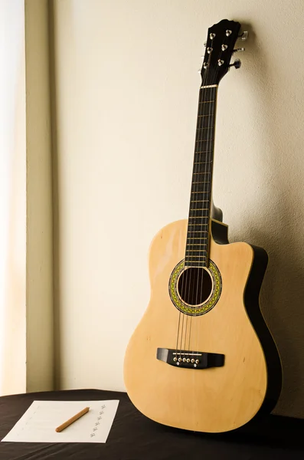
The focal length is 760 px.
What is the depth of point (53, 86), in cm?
221.7
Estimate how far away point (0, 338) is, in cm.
215.0
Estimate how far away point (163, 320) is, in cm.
177.0
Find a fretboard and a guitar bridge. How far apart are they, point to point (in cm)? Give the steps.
Fretboard: at (201, 182), depth ≈ 179.5 cm
Guitar bridge: at (190, 358), depth ≈ 170.6 cm
Offset in the image plane ≈ 40.4 cm
Depth offset = 179.5 - 170.6 = 8.9 cm
Total distance = √(offset in the image plane² + depth offset²) = √(40.4² + 8.9²) = 41.4 cm
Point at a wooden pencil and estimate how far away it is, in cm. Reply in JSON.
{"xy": [72, 419], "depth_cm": 179.9}
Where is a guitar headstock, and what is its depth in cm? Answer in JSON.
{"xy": [220, 50], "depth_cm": 186.8}
